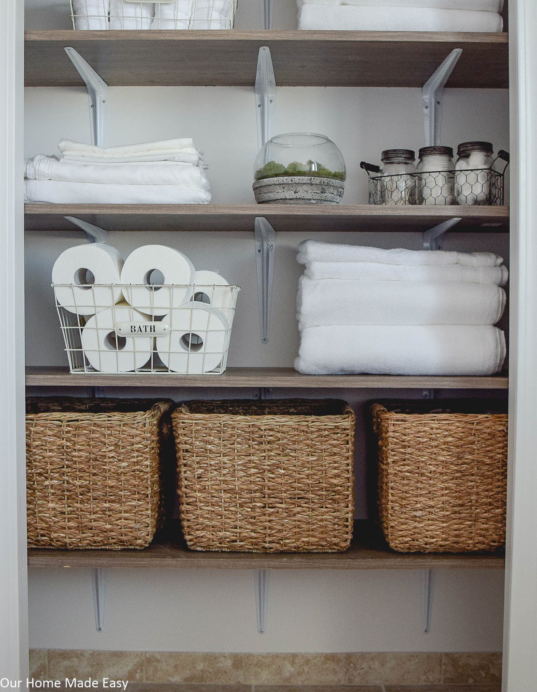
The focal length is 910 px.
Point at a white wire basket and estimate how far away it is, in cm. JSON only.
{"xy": [146, 327], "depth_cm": 144.9}
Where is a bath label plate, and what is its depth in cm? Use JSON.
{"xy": [141, 329], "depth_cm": 145.0}
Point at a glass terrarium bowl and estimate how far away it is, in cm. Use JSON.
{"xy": [299, 170], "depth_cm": 144.9}
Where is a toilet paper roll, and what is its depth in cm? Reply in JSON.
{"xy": [149, 276], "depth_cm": 154.9}
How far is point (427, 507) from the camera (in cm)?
144.9
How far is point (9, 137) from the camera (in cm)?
136.3
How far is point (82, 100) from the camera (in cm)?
165.6
